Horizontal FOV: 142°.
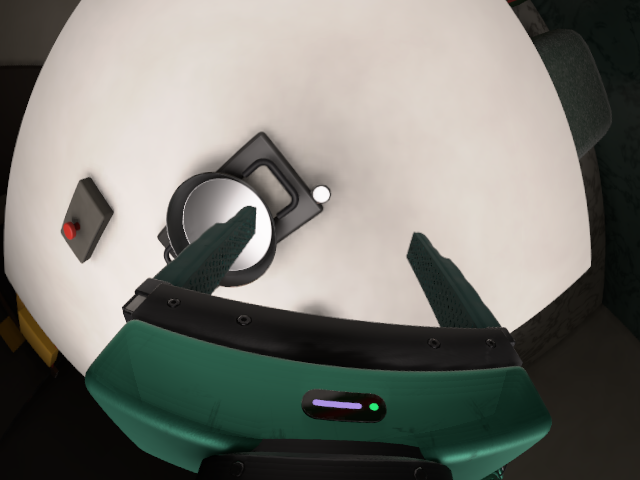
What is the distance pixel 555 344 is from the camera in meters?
1.491

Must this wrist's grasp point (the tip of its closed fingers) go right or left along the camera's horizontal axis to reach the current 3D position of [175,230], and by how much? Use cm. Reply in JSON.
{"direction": "left", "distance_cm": 22.8}

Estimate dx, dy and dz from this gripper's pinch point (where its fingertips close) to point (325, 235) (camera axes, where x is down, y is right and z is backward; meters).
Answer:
(0.000, -0.003, -0.171)

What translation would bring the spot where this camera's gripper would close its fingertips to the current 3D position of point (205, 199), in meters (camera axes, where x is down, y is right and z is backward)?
(-0.051, -0.174, -0.131)

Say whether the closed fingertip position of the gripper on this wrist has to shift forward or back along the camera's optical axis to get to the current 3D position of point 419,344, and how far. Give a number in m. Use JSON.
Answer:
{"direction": "back", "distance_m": 0.138}

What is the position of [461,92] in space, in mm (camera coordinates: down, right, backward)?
(-206, 198, -282)

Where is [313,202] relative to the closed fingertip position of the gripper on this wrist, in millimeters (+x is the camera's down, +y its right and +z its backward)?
(-44, -20, -134)

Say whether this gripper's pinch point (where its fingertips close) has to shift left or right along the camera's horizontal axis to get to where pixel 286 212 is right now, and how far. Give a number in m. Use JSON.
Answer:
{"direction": "left", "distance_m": 0.054}

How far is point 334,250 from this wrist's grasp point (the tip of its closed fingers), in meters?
0.182

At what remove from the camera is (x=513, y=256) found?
37.5 centimetres

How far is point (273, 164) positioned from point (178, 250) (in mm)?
198

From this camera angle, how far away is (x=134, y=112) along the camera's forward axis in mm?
310

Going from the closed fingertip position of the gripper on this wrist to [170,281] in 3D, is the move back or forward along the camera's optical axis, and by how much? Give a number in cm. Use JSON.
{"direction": "back", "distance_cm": 11.3}

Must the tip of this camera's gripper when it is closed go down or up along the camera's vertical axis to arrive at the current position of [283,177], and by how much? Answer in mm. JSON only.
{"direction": "up", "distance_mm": 69}

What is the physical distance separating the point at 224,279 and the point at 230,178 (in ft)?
0.503

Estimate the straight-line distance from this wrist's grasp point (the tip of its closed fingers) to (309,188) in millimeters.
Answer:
150

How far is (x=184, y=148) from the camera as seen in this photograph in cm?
33.5

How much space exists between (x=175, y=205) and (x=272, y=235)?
150 mm

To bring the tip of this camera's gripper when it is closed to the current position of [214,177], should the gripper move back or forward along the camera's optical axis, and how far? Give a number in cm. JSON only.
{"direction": "forward", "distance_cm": 11.0}

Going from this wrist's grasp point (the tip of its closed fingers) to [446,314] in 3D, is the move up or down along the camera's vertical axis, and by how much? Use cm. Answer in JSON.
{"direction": "down", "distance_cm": 4.7}
